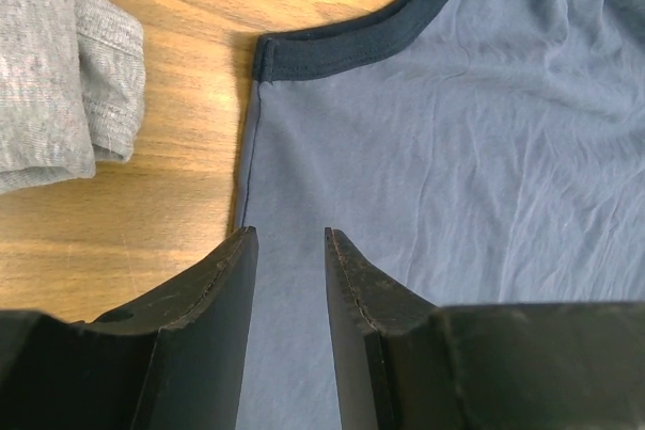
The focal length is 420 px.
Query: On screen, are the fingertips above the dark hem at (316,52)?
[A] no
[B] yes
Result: [A]
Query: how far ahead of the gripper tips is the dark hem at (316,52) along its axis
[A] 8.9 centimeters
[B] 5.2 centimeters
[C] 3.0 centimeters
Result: [A]
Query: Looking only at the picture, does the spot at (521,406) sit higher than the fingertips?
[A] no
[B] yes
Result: [A]
